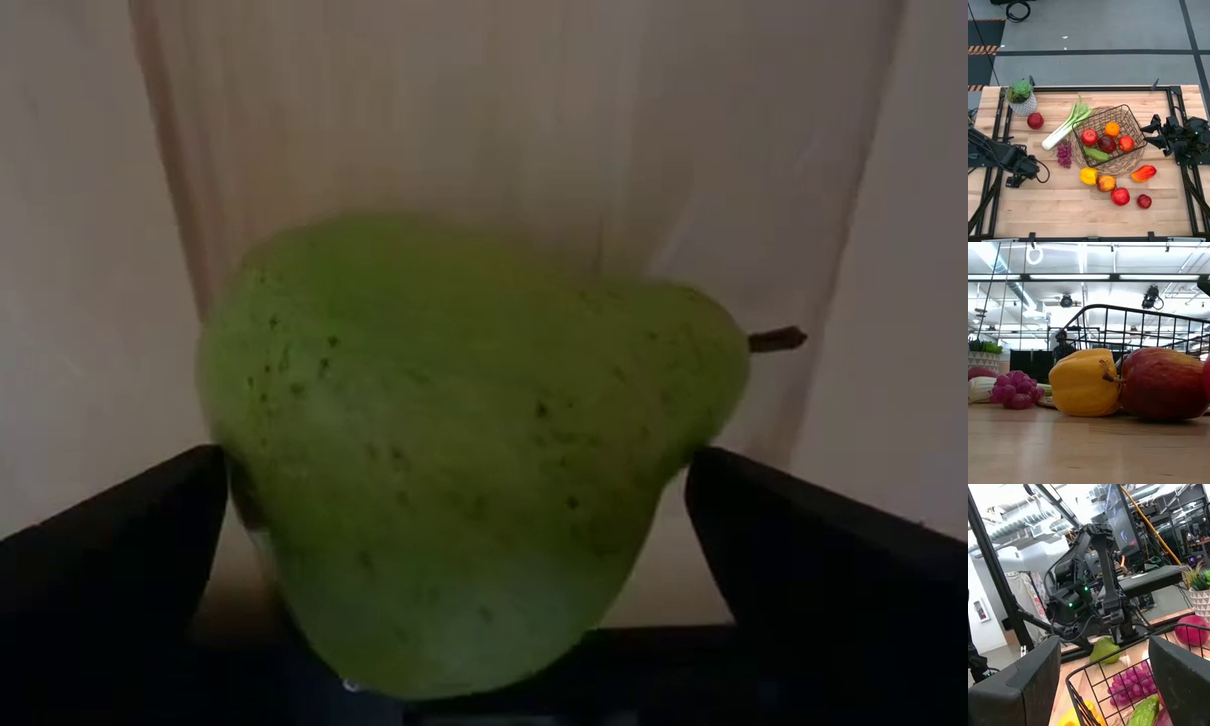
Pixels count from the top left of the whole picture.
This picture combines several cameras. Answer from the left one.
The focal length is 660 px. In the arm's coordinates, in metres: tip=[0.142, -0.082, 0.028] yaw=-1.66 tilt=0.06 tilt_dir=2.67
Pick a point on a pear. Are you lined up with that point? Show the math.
Pear: pixel (452, 444)
Where the gripper would land: (469, 482)
Gap right in the picture ~ -0.004 m
Gap up in the picture ~ 0.019 m
Picture right, in the arm's axes = (cos(yaw), sin(yaw)) = (cos(-1.66), sin(-1.66)) = (-0.089, -0.996)
Picture up, in the arm's axes = (-sin(yaw), cos(yaw)) = (0.996, -0.089)
Move = gap right * picture right + gap up * picture up = -0.004 * (-0.089, -0.996) + 0.019 * (0.996, -0.089) = (0.019, 0.002) m
Goal = tip + move = (0.142, -0.082) + (0.019, 0.002) = (0.161, -0.080) m
Length of the move = sqrt(0.019**2 + 0.002**2) = 0.019 m
Lined up (within 0.02 m)? 0.019 < 0.02, so yes
